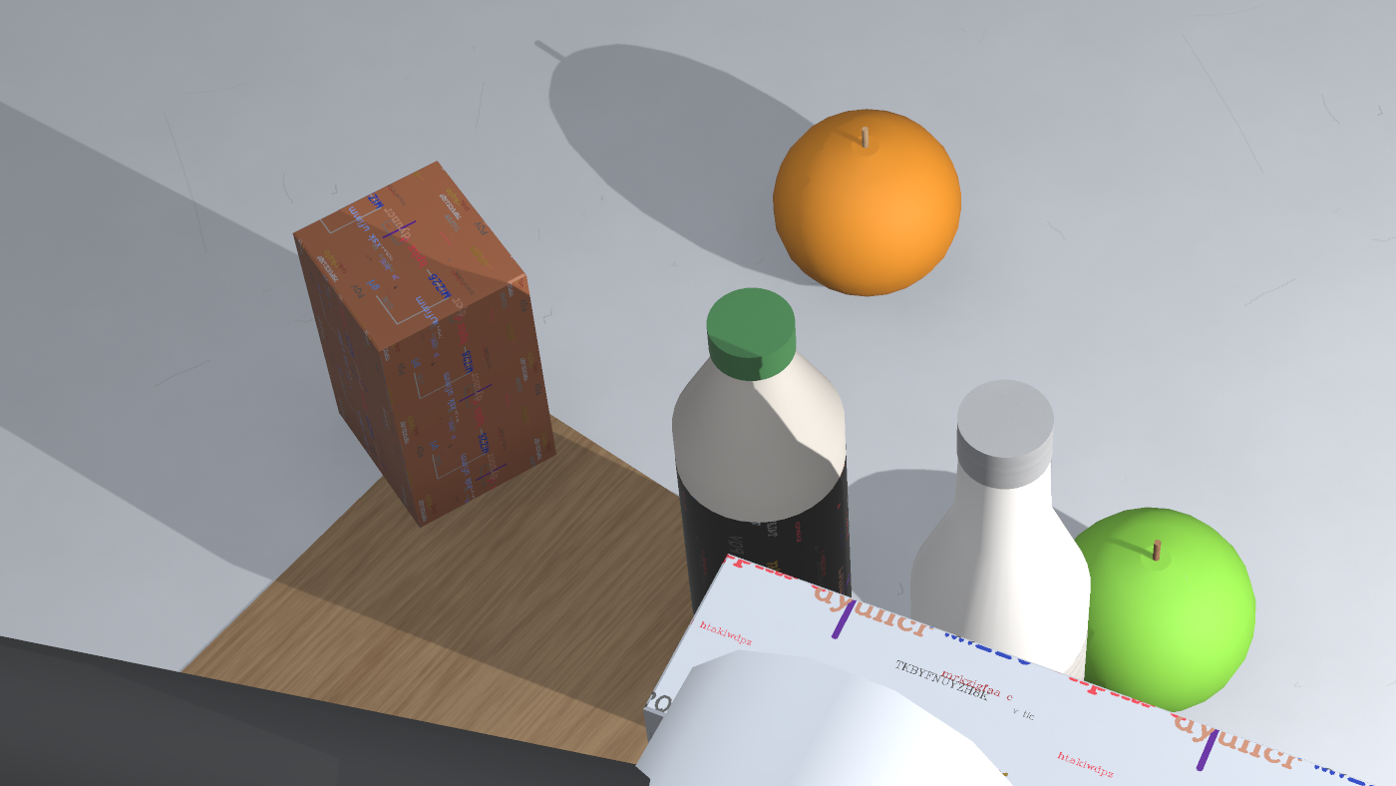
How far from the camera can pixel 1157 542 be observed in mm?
1122

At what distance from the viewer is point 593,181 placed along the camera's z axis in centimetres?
134.6

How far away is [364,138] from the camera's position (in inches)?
53.87

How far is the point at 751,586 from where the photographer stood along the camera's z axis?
839 millimetres

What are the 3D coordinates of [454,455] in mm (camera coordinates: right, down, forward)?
(-95, 24, 1221)

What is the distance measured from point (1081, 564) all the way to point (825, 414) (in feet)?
0.35

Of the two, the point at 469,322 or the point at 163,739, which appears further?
the point at 469,322

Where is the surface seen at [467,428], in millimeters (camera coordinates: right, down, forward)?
(-89, 14, 1213)

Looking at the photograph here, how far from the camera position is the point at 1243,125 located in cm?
134.2

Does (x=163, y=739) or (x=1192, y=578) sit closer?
(x=163, y=739)

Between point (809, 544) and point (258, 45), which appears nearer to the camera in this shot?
point (809, 544)

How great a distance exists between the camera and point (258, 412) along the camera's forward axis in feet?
4.21

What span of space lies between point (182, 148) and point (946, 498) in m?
0.38

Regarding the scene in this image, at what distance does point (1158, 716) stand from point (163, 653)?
52.3 cm

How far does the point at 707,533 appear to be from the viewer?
3.671ft

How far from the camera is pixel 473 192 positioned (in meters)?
1.35

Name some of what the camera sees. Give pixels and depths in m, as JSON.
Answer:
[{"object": "bottle", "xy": [761, 452], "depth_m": 1.078}]

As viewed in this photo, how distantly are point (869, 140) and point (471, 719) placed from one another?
28.1 cm
